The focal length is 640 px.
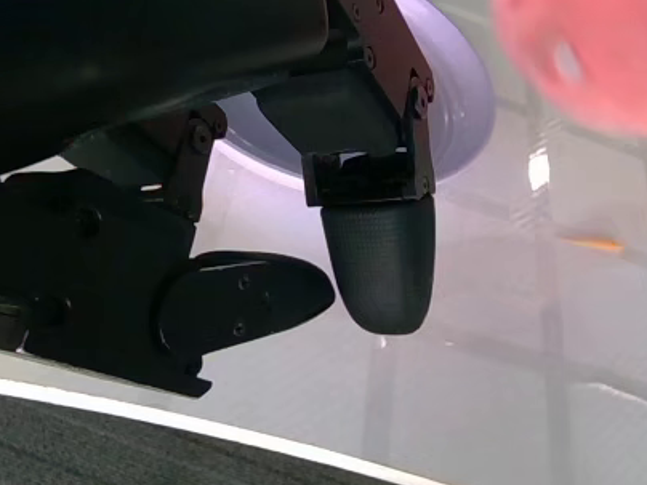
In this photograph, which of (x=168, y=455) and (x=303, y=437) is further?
(x=168, y=455)

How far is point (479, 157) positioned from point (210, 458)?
67.1 cm

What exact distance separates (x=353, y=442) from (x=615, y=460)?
0.406 ft

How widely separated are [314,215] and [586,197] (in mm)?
179

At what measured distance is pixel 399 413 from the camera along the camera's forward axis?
260mm

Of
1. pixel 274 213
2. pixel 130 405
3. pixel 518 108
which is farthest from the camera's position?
pixel 518 108

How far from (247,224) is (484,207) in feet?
0.443

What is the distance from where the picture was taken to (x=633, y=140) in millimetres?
428

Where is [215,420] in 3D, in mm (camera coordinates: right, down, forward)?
(-39, 65, 235)

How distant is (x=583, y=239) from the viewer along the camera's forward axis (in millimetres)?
354

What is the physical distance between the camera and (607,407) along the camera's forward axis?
29.4 centimetres

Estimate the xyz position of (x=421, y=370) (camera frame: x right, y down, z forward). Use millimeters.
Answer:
(42, 55, 275)

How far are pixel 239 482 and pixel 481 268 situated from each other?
2.209ft

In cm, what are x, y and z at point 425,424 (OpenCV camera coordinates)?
(4.2, 7.5, 26.1)

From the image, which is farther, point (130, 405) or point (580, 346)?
point (580, 346)

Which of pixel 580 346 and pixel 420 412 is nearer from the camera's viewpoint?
pixel 420 412

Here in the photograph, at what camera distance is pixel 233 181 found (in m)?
0.296

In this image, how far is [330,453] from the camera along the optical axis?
9.61 inches

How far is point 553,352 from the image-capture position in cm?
30.2

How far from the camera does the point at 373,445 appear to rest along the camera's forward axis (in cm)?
24.9

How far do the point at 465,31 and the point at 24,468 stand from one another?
742 millimetres

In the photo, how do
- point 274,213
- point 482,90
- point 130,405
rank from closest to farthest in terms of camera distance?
point 130,405
point 274,213
point 482,90

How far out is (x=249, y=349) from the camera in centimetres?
25.5
